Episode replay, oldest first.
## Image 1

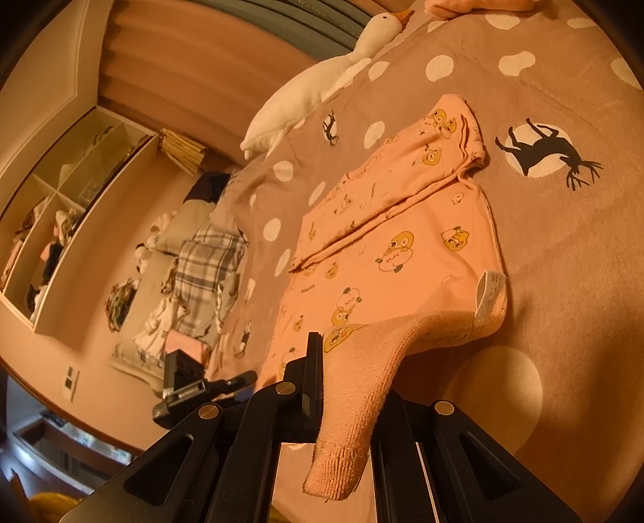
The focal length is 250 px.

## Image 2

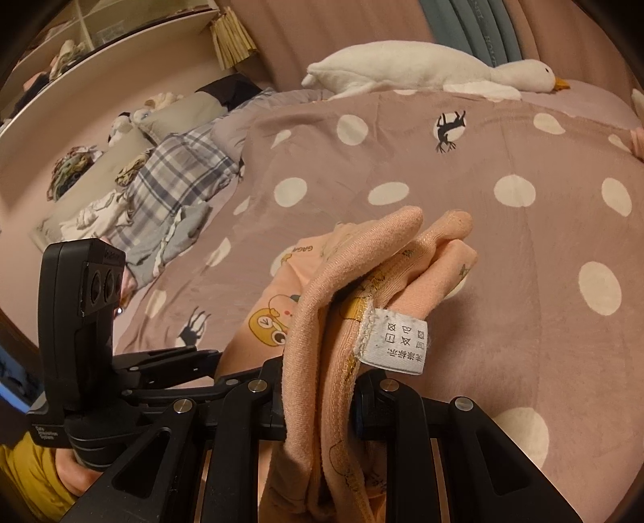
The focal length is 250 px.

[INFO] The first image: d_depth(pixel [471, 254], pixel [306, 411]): 0.083 m
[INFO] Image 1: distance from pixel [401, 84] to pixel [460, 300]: 0.452 m
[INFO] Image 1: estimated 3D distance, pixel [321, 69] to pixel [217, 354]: 0.951 m
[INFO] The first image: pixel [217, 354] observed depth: 0.658 m
